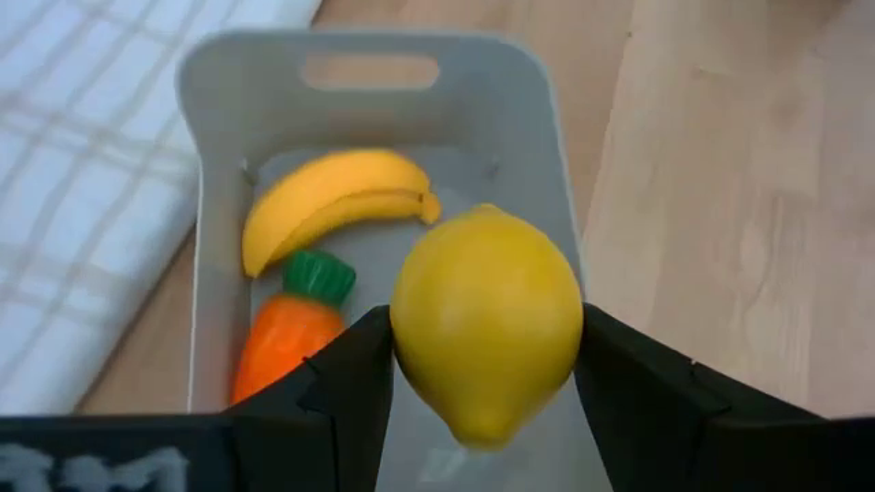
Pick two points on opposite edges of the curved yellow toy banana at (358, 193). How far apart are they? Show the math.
Physical size ≈ 8.6 cm
Opposite edges: (242, 231), (424, 173)
Apparent size = √((424 - 242)² + (231 - 173)²) = 191 px
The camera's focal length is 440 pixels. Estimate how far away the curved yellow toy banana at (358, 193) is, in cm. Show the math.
Depth = focal length × physical size / apparent size = 440 × 8.6 / 191 = 19.8 cm
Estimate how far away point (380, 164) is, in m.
0.200
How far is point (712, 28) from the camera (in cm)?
30.3
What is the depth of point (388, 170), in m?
0.201
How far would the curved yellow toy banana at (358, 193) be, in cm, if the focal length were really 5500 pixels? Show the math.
Depth = focal length × physical size / apparent size = 5500 × 8.6 / 191 = 247.6 cm
